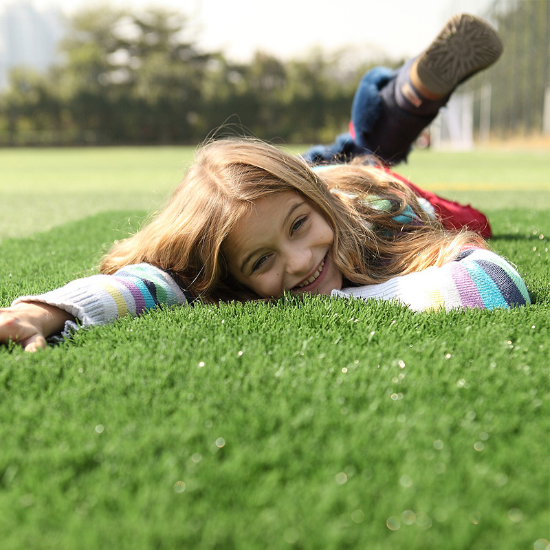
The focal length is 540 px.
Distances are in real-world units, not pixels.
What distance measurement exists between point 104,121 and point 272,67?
1301cm

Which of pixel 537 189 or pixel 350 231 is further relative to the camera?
pixel 537 189

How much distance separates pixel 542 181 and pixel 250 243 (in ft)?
22.3

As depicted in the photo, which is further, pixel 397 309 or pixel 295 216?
pixel 295 216

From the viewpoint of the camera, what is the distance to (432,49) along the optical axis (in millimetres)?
3104

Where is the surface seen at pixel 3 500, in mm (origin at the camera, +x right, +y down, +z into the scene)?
(-384, 319, 769)

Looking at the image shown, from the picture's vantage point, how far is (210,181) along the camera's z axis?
6.54 ft

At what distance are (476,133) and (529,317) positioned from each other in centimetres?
3296

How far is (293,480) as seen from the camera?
0.80 metres

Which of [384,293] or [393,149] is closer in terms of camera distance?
[384,293]

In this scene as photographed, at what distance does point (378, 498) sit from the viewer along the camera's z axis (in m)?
0.76

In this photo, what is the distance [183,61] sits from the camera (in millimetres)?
44094

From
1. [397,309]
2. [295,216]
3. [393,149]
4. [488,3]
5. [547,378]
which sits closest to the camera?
[547,378]

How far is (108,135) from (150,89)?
4.20 m

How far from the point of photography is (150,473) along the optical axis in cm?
82

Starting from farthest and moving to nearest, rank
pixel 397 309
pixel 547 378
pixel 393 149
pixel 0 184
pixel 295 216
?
pixel 0 184 → pixel 393 149 → pixel 295 216 → pixel 397 309 → pixel 547 378

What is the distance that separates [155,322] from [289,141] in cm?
3464

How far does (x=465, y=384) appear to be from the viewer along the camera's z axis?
1.05 meters

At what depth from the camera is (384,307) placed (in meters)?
1.53

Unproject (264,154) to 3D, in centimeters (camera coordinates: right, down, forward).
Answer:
(-4, -46, 208)

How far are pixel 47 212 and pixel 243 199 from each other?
3.49m

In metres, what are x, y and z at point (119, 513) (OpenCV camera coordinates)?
(-0.21, 0.33, 0.75)

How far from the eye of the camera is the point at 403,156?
3.69m
